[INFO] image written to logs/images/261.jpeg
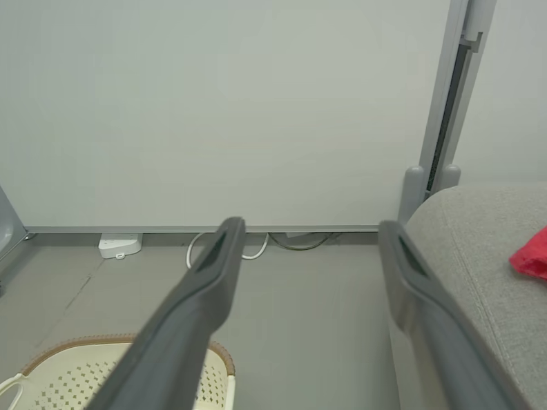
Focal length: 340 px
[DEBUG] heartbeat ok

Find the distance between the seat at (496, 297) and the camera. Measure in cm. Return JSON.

{"value_cm": 27.5}

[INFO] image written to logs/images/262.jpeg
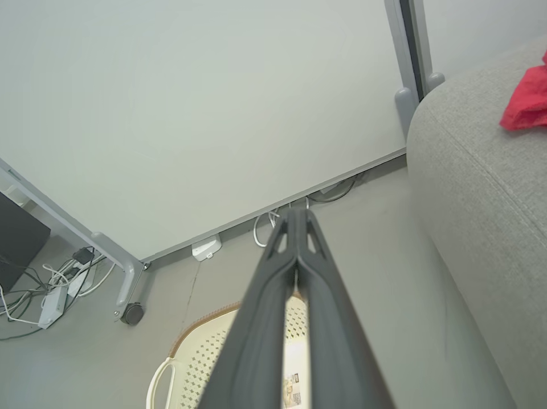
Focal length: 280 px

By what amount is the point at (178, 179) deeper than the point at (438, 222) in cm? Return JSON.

{"value_cm": 40.0}

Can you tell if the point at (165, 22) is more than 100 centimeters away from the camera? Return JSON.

{"value": false}

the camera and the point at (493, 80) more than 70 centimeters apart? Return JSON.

{"value": false}

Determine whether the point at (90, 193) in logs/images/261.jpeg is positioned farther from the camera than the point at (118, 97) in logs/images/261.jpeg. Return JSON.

{"value": true}

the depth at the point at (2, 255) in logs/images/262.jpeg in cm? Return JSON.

{"value_cm": 153.0}

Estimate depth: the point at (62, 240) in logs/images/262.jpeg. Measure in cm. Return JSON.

{"value_cm": 169.6}

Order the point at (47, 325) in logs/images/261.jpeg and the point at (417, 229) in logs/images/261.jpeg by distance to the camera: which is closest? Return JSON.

{"value": "point at (417, 229) in logs/images/261.jpeg"}

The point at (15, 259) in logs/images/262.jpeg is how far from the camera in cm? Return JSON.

{"value_cm": 159.6}

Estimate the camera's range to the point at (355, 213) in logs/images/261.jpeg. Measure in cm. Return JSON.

{"value_cm": 77.4}

